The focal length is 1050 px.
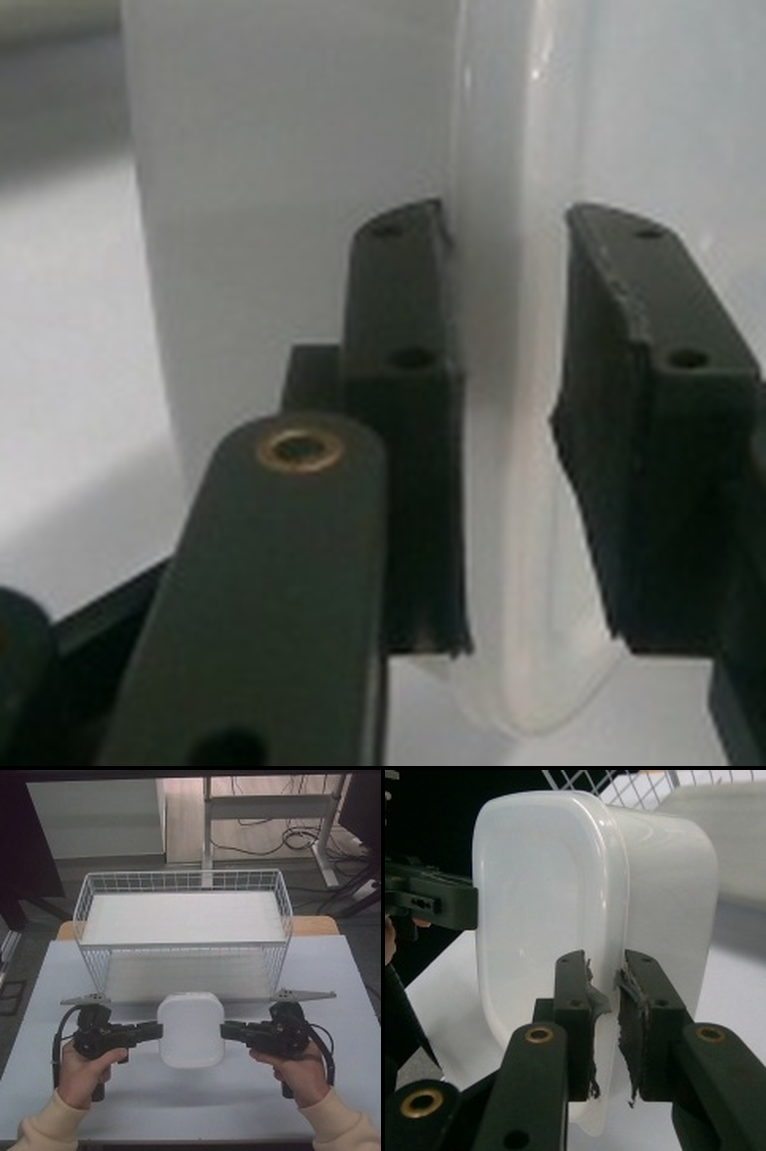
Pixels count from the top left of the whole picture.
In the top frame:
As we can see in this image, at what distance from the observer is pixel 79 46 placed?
1.022 ft

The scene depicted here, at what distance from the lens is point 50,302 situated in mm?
265

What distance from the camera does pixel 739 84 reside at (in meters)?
0.172

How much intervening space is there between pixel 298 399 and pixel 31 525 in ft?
0.530

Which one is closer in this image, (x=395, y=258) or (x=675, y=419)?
(x=675, y=419)

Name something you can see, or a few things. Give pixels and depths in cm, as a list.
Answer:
- container [511, 225]: 11.7 cm

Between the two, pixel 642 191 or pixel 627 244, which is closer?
pixel 627 244

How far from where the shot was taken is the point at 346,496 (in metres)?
0.071

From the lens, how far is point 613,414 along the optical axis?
0.088 metres

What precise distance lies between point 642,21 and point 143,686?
12.2cm

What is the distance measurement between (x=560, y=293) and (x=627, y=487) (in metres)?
0.045

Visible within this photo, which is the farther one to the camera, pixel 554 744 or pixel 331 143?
pixel 554 744

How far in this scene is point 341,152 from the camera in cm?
14.0

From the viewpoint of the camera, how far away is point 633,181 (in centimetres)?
16.1

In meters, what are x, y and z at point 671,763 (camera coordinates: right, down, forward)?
(0.083, 0.109, 0.303)

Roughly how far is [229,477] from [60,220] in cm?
22.3

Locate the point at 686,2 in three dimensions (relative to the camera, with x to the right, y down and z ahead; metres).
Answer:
(0.046, -0.057, 0.153)

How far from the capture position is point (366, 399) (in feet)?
0.272
